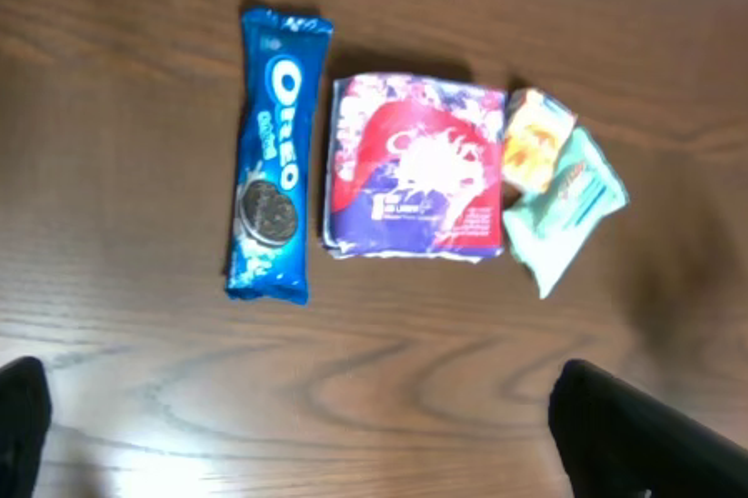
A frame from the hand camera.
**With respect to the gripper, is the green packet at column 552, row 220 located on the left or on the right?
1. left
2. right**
2

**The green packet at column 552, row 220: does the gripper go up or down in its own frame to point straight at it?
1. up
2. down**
2

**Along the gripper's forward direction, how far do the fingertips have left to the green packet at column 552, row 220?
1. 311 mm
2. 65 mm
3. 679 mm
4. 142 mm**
1

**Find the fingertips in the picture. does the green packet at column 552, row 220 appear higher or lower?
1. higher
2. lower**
1

